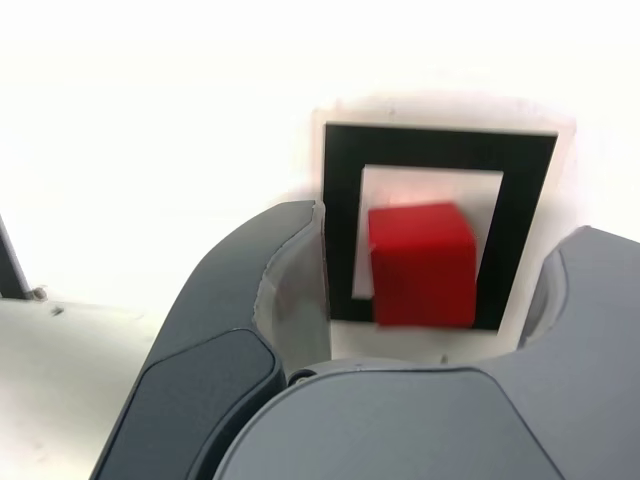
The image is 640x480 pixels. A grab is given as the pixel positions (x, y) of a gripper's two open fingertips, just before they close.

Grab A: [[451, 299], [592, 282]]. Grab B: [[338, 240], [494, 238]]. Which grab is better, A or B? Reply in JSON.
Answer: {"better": "B", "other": "finger_hits_object"}

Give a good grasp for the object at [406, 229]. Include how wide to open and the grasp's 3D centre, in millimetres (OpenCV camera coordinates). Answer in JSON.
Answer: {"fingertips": [[347, 261], [486, 250]], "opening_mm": 64, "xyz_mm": [46, 7, 182]}

